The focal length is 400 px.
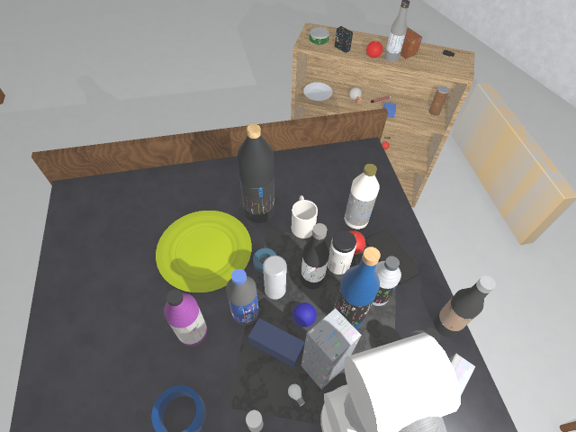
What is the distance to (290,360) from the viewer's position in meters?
0.860

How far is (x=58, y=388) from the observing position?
85.9 centimetres

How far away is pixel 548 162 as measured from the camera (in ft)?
6.312

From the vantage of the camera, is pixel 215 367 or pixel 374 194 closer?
pixel 215 367

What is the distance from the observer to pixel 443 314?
90.4cm

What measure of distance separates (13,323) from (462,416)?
6.295 ft

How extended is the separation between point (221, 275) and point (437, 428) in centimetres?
64.0

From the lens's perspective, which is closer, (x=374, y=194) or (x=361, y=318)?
(x=361, y=318)

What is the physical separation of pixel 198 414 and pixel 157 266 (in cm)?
38.0

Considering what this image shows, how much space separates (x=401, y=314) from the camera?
0.969 meters

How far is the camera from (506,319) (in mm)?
1895

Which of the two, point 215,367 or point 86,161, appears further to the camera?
point 86,161

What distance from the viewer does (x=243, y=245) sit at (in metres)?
1.060

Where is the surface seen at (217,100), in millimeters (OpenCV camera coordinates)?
(-492, -805, 2769)

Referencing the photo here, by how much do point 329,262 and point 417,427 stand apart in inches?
21.51

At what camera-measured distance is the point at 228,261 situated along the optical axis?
1040 mm

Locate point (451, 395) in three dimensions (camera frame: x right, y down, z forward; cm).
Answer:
(19.6, 21.5, 47.7)
